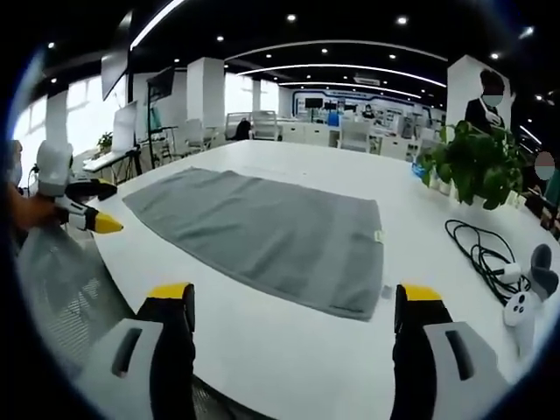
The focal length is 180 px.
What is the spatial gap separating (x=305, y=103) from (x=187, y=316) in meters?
6.467

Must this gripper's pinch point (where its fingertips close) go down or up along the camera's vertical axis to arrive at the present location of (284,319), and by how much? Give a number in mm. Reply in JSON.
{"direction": "down", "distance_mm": 79}

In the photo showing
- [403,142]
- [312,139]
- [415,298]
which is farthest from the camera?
[312,139]

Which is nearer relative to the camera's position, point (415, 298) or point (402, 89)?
point (415, 298)

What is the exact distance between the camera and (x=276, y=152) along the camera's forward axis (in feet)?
3.128

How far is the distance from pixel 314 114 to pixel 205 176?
6216mm

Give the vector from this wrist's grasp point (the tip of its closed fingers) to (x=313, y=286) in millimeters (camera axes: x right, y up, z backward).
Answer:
(20, -56, -103)

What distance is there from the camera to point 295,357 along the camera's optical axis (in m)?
0.140

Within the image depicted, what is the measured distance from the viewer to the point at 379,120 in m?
5.103

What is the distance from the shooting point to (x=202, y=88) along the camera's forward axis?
3766 millimetres

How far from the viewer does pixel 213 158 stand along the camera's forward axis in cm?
84.3

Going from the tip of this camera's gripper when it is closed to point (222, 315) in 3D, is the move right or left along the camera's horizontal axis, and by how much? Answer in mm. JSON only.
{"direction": "left", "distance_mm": 92}

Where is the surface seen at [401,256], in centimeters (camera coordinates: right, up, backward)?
(19.5, -9.3, -27.3)

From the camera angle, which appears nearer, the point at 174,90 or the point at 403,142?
the point at 403,142

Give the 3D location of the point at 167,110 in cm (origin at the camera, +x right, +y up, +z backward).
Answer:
(-335.6, 255.6, -375.2)

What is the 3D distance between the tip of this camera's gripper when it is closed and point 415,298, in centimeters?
7.8

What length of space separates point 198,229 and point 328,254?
25.0 cm

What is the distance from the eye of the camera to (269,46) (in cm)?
358.1

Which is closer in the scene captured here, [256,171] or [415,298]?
[415,298]

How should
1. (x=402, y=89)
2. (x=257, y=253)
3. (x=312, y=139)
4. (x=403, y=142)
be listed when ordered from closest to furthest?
(x=257, y=253) < (x=403, y=142) < (x=312, y=139) < (x=402, y=89)

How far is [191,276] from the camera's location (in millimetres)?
228

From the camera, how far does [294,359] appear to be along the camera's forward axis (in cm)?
13.9

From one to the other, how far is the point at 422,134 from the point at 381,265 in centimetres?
370.3

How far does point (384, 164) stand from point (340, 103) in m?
6.122

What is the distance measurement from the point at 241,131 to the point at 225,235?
311.3 centimetres

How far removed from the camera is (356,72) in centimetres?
481.0

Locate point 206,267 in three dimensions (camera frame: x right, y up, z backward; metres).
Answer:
(-0.127, -0.097, -0.250)
